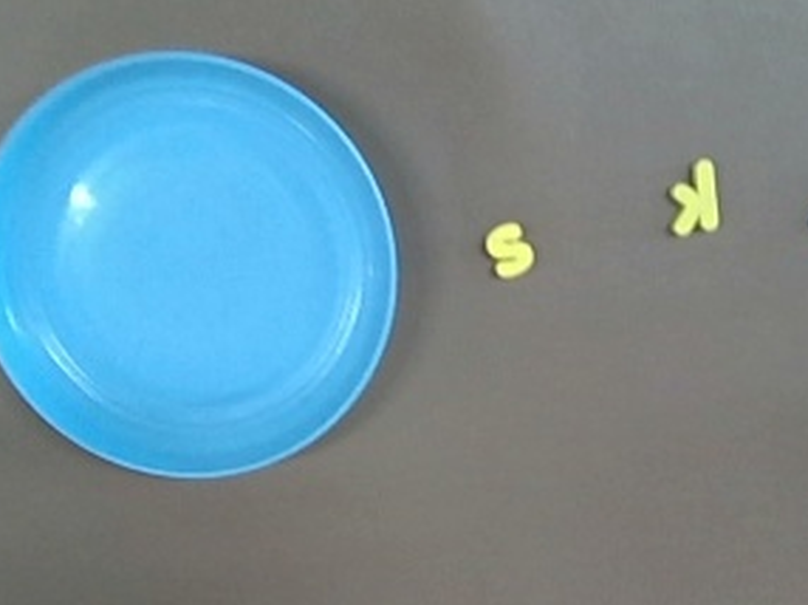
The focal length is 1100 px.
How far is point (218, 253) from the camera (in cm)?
52.9
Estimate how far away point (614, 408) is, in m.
0.56
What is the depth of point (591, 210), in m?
0.54
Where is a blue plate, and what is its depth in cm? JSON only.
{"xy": [182, 233], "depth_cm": 52.6}
